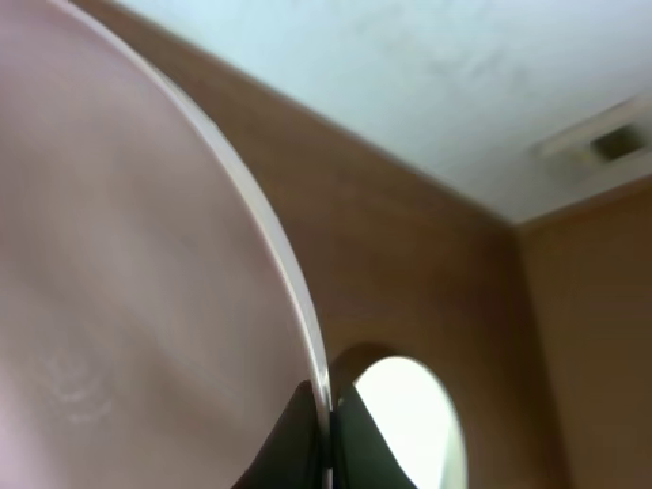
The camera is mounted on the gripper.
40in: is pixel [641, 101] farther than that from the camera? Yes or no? no
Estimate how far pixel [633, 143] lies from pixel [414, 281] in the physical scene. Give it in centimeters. around 37.4cm
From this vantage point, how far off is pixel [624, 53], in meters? around 0.470m
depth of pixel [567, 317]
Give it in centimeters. around 74.0cm
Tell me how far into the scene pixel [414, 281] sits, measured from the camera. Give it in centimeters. around 57.7cm
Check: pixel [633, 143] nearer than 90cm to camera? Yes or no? yes
